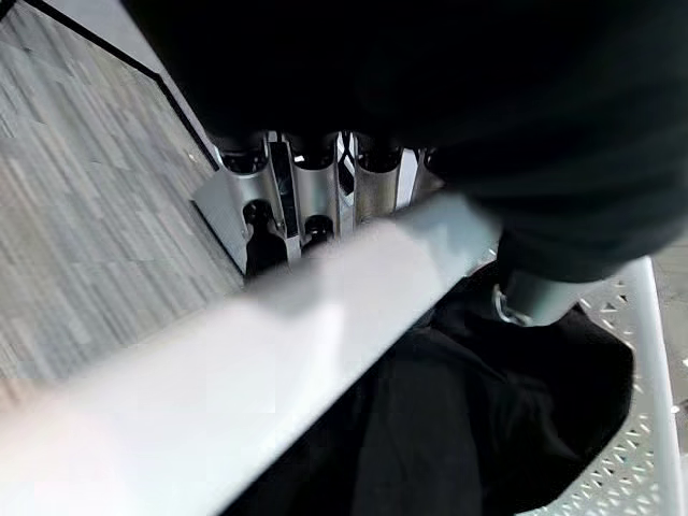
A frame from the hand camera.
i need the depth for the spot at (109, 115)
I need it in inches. about 60.8 inches
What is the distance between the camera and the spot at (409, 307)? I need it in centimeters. about 7.6 centimeters
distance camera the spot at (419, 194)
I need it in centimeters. about 8.9 centimeters
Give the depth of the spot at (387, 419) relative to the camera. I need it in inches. about 6.5 inches
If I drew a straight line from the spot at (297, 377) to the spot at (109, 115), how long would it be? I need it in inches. about 78.7 inches
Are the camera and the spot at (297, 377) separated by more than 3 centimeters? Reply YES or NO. YES
